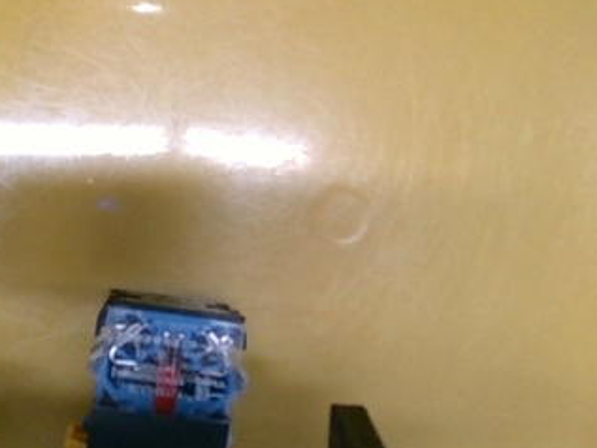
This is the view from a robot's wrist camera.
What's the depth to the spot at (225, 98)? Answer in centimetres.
Roughly 20 centimetres.
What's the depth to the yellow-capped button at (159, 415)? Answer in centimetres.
Roughly 17 centimetres.
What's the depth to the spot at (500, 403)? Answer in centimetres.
Roughly 22 centimetres.
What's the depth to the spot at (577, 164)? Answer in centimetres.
Roughly 22 centimetres.
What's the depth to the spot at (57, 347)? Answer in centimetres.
Roughly 19 centimetres.
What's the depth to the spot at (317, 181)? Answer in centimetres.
Roughly 20 centimetres.
